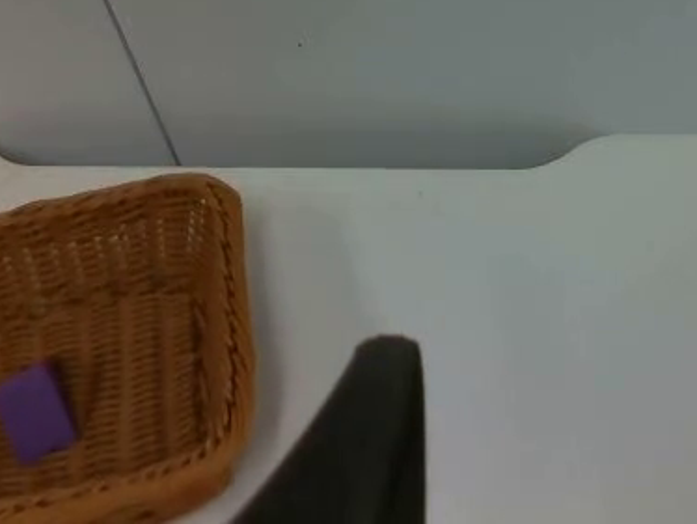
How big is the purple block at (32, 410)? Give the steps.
True size ~ 4.3 cm
Edges: (17, 374), (51, 451)
Size in pixels = sqrt((51 - 17)**2 + (451 - 374)**2) = 84 px
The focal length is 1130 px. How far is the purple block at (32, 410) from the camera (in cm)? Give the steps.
Distance = focal length * true size / size in pixels = 1130 * 4.3 / 84 = 57.8 cm
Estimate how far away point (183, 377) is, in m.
0.622
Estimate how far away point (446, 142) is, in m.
0.750
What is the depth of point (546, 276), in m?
0.656
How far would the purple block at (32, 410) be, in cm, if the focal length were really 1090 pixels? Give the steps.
Distance = focal length * true size / size in pixels = 1090 * 4.3 / 84 = 55.8 cm
